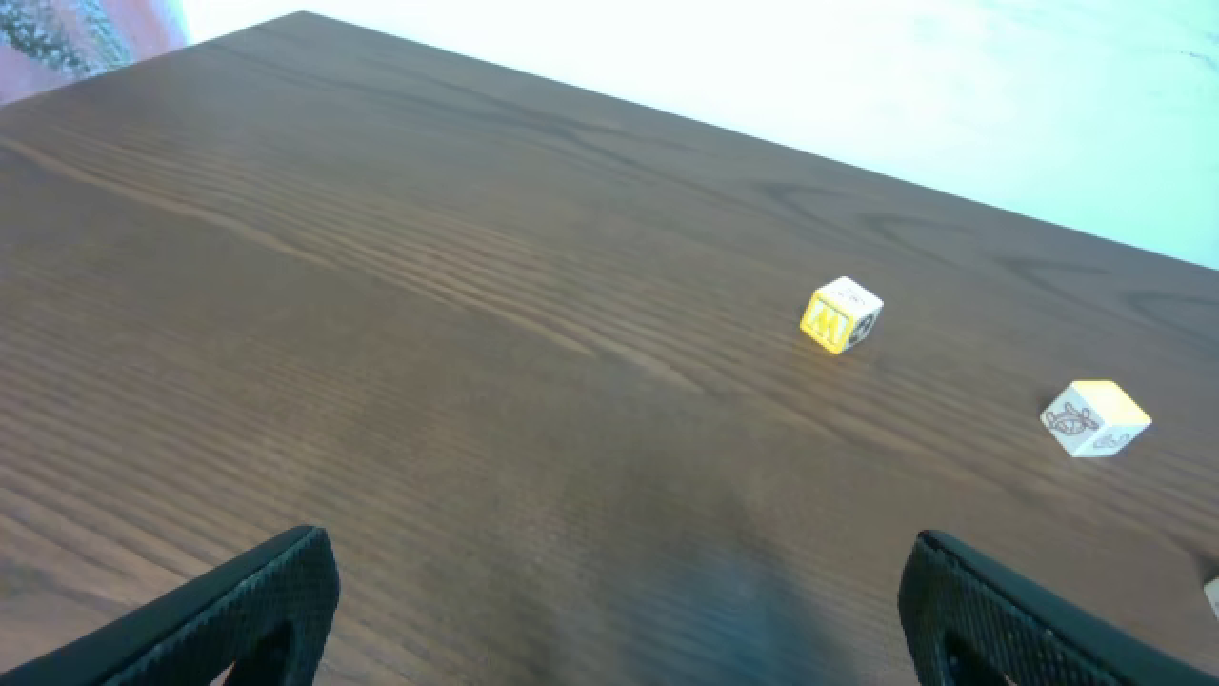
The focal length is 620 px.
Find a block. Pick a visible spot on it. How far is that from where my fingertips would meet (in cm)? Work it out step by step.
Where the fingertips would meet: pixel (608, 563), depth: about 9.5 cm
Block: pixel (1094, 418), depth: about 32.0 cm
Ahead = object depth - fingertip depth = 32.0 - 9.5 = 22.5 cm
Right of the fingertips: about 25.1 cm
Down from the fingertips: about 0.5 cm
Distance = sqrt(ahead^2 + right^2 + down^2) = sqrt(22.5^2 + 25.1^2 + 0.5^2) = 33.7 cm
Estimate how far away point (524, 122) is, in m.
0.526
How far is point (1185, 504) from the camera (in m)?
0.321
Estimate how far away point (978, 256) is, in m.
0.482
